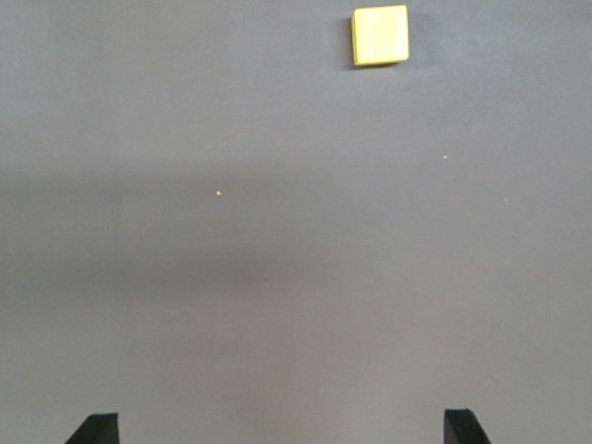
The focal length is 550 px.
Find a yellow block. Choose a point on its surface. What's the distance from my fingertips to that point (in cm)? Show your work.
Where the fingertips would meet: at (282, 421), depth: about 16.4 cm
Yellow block: at (377, 26), depth: about 53.4 cm
Forward = object depth - fingertip depth = 53.4 - 16.4 = 37.0 cm
Right of the fingertips: about 6.7 cm
Down from the fingertips: about -24.8 cm
Straight-line distance = sqrt(forward^2 + right^2 + down^2) = sqrt(37.0^2 + 6.7^2 + (-24.8)^2) = 45.0 cm
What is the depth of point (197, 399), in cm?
65.6
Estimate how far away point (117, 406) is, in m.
0.660
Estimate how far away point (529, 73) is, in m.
0.567
